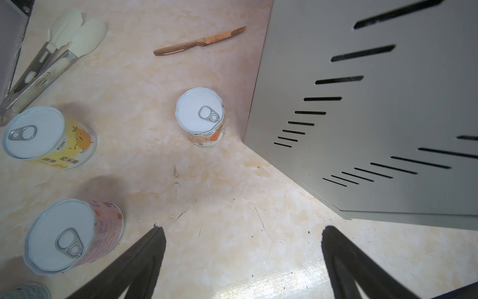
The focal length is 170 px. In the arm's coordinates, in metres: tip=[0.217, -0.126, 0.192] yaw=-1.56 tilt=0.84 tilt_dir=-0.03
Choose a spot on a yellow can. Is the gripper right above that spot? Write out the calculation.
Yellow can: at (45, 138)
Going straight down, the gripper lands at: (235, 222)
Error right in the picture ≈ -0.261 m
Error up in the picture ≈ 0.103 m
Picture right, in the arm's axes = (cos(yaw), sin(yaw)) = (cos(-1.56), sin(-1.56)) = (0.011, -1.000)
Picture up, in the arm's axes = (-sin(yaw), cos(yaw)) = (1.000, 0.011)
Move = error right · picture right + error up · picture up = -0.261 · (0.011, -1.000) + 0.103 · (1.000, 0.011) = (0.100, 0.262) m
New position = tip + move = (0.217, -0.126) + (0.100, 0.262) = (0.317, 0.136) m
Distance to move = √(0.100² + 0.262²) = 0.280 m
Lined up (within 0.02 m)? 0.280 ≥ 0.02, so no
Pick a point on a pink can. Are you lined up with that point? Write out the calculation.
Pink can: at (77, 231)
Going straight down, the gripper lands at: (235, 222)
Error right in the picture ≈ -0.187 m
Error up in the picture ≈ -0.004 m
Picture right, in the arm's axes = (cos(yaw), sin(yaw)) = (cos(-1.56), sin(-1.56)) = (0.011, -1.000)
Picture up, in the arm's axes = (-sin(yaw), cos(yaw)) = (1.000, 0.011)
Move = error right · picture right + error up · picture up = -0.187 · (0.011, -1.000) + (-0.004) · (1.000, 0.011) = (-0.006, 0.187) m
New position = tip + move = (0.217, -0.126) + (-0.006, 0.187) = (0.211, 0.061) m
Distance to move = √((-0.006)² + 0.187²) = 0.187 m
Lined up (within 0.02 m)? 0.187 ≥ 0.02, so no
